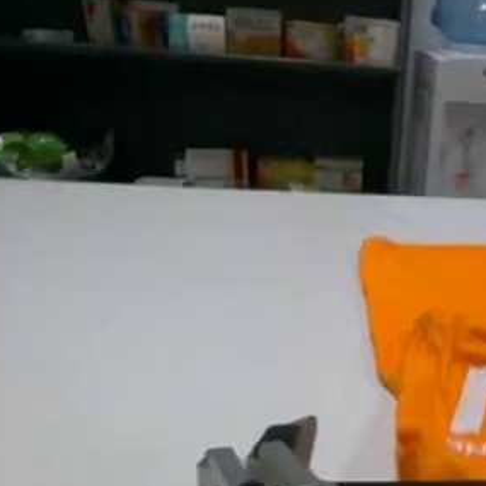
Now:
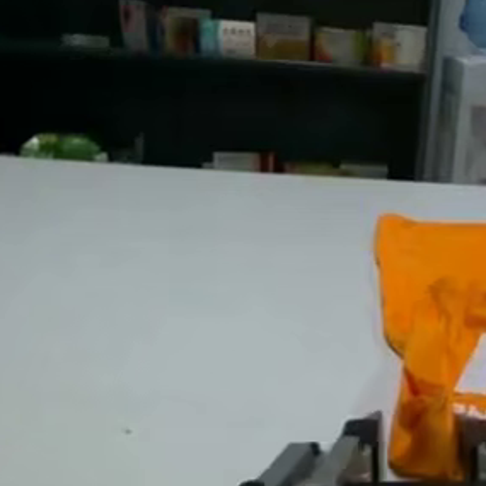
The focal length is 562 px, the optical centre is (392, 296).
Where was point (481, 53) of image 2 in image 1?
[453, 48]
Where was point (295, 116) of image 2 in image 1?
[268, 111]
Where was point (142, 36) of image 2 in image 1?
[107, 30]
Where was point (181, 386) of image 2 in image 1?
[183, 433]
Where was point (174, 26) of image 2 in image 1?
[141, 20]
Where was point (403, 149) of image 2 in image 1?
[378, 144]
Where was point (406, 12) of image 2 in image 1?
[379, 6]
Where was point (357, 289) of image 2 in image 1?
[343, 319]
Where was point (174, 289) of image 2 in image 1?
[167, 326]
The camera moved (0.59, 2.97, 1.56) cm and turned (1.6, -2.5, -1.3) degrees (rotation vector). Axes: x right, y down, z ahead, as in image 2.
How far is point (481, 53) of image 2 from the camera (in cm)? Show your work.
In image 1: (453, 48)
Lens distortion: small
With the camera's turn undone = (453, 48) rotated by (-1.6, 2.5, 1.3) degrees = (482, 67)
Disparity in y = 67 − 53 = 14 px
Pixels from centre = 67 − 296 = -229 px
Depth = (focal length × move down − pixels from centre × move ahead) ÷ disparity = (562 × 2.97 − (-229) × 1.56) ÷ 14 = (1669.14 − (-357.24)) ÷ 14 = 2026.38 ÷ 14 = 144.7 cm
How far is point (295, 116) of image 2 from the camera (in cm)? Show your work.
In image 1: (268, 111)
Lens distortion: small
With the camera's turn undone = (268, 111) rotated by (-1.6, 2.5, 1.3) degrees = (298, 127)
Disparity in y = 127 − 116 = 11 px
Pixels from centre = 127 − 296 = -169 px
Depth = (focal length × move down − pixels from centre × move ahead) ÷ disparity = (562 × 2.97 − (-169) × 1.56) ÷ 11 = (1669.14 − (-263.64)) ÷ 11 = 1932.78 ÷ 11 = 175.7 cm
